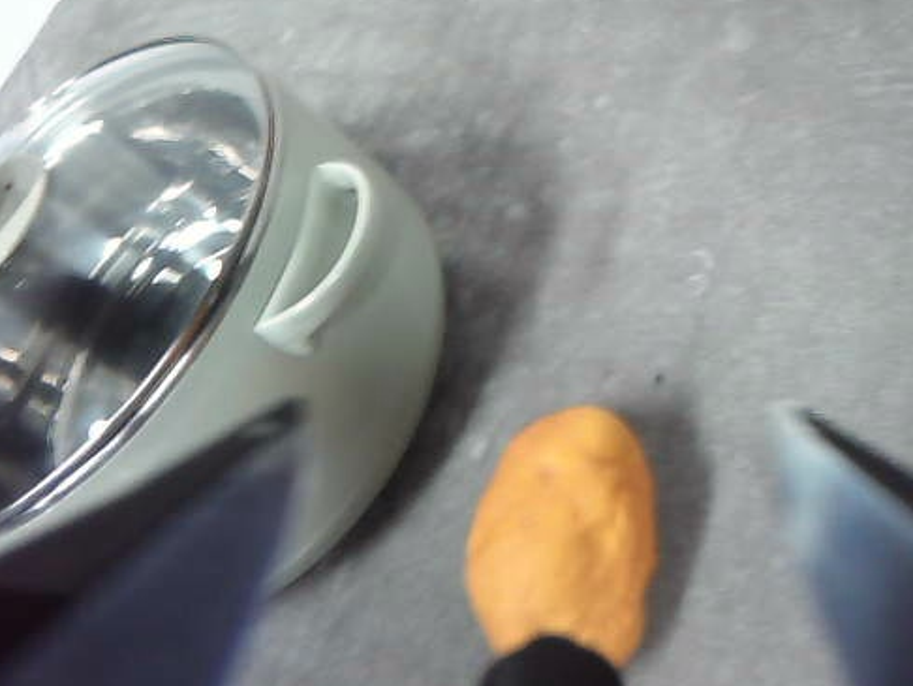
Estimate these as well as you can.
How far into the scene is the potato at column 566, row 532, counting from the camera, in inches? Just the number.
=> 11.1
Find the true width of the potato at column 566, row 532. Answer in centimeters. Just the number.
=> 6.5
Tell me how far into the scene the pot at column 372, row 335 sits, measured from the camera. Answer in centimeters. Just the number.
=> 34.4
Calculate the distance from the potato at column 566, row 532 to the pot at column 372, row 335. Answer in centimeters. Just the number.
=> 11.6
